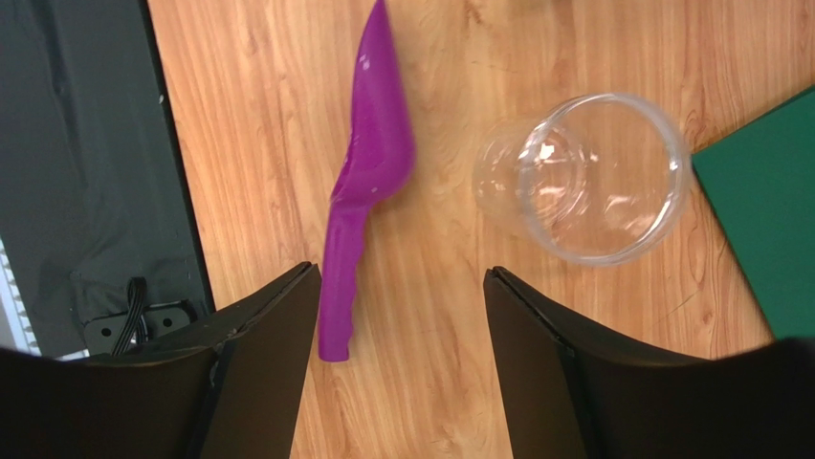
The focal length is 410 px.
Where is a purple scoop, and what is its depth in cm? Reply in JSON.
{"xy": [374, 174], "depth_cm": 23.2}
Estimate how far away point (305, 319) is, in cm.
13.1
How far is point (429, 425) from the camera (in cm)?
31.7
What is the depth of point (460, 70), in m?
0.278
